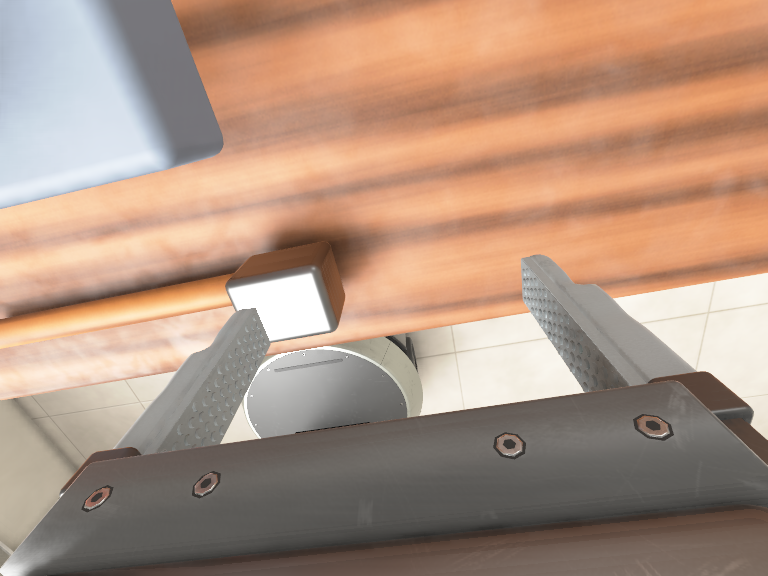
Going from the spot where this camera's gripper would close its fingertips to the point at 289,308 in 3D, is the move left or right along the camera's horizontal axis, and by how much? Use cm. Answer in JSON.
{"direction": "left", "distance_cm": 6.3}

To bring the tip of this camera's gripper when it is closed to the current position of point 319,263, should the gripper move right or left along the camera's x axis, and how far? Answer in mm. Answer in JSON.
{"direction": "left", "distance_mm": 43}

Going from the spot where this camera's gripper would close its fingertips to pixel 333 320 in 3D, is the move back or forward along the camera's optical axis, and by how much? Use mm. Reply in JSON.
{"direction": "forward", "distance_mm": 87}

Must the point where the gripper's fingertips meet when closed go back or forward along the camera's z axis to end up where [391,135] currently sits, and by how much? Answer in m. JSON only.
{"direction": "forward", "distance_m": 0.093}

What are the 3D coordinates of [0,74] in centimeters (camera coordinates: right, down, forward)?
(-12.6, -7.0, 11.8)

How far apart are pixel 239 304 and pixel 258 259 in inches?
1.51

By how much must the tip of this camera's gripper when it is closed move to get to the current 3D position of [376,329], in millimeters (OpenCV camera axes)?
(-8, 30, 164)

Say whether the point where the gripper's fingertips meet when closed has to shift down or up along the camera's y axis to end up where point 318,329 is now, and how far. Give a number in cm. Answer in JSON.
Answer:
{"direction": "down", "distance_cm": 2.1}

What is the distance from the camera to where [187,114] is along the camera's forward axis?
0.144 meters

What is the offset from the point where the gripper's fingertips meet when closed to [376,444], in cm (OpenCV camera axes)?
(-0.3, 2.0, -9.2)

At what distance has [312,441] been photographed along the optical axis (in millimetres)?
64

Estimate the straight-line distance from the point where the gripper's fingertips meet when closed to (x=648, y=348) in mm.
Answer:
92

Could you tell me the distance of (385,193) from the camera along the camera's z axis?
26.3cm

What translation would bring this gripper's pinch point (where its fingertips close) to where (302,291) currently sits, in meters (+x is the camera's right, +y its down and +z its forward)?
(-0.053, -0.004, 0.076)

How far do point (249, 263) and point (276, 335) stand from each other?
5.4 centimetres

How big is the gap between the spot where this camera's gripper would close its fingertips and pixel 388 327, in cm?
16.5

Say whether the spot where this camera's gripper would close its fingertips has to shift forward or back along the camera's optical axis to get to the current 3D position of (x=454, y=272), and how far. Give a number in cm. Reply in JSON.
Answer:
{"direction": "forward", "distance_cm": 13.8}

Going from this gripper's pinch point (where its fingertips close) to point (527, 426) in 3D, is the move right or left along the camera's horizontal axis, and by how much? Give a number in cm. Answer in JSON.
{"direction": "right", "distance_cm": 2.2}

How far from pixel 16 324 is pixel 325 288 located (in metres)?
0.276

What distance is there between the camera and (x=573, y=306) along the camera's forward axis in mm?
106
